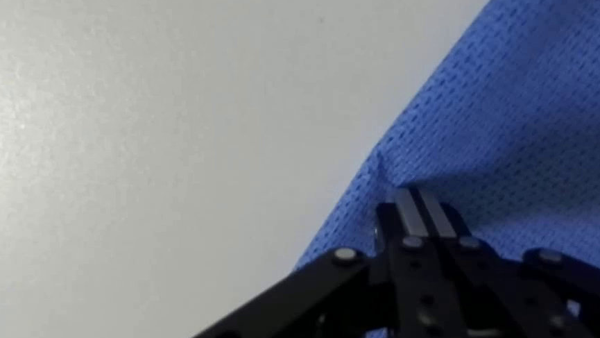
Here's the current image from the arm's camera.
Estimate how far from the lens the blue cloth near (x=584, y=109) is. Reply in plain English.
The camera sees the blue cloth near (x=584, y=109) at a depth of 0.157 m.
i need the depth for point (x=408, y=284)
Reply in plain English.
Point (x=408, y=284) is at a depth of 0.106 m.
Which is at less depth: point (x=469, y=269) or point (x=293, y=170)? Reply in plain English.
Of point (x=469, y=269) and point (x=293, y=170), nearest the camera position is point (x=469, y=269).
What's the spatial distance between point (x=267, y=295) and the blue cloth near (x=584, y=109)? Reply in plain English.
The segment joining point (x=267, y=295) and the blue cloth near (x=584, y=109) has a length of 0.118 m.
